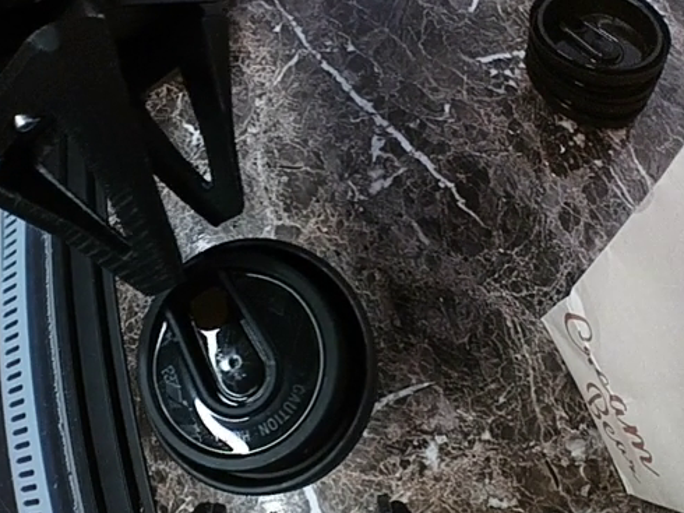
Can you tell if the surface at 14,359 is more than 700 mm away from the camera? No.
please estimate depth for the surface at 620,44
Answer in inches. 9.9
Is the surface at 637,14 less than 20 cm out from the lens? No.
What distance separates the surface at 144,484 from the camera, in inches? 10.1
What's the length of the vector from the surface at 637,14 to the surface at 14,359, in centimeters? 50.4
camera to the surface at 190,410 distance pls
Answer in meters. 0.143
